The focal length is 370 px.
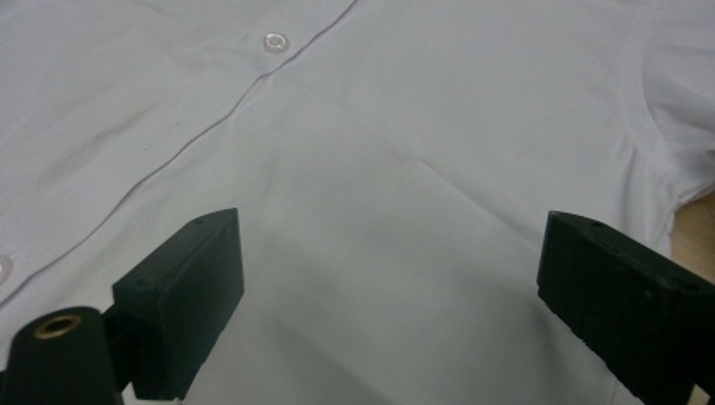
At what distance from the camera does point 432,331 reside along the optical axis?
11.0 centimetres

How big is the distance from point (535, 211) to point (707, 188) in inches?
2.37

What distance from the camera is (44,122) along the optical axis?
15.7 cm

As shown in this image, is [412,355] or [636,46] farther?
[636,46]

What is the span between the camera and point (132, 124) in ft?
0.508

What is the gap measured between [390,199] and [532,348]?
0.064 meters

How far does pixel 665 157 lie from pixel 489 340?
0.327ft

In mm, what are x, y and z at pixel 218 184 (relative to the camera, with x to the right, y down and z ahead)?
(-52, -7, 139)

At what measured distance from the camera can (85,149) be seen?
0.149 metres

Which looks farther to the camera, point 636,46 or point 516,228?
point 636,46

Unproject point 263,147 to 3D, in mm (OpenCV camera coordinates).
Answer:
(-37, -22, 146)

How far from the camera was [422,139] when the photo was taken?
145 mm

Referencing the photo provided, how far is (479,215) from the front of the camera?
128 millimetres

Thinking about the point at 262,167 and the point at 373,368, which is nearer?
the point at 373,368

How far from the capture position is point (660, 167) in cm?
13.4

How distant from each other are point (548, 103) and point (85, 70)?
0.693ft

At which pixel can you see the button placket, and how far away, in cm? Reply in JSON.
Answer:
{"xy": [275, 43], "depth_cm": 17.6}

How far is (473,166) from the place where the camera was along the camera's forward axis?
0.453 ft
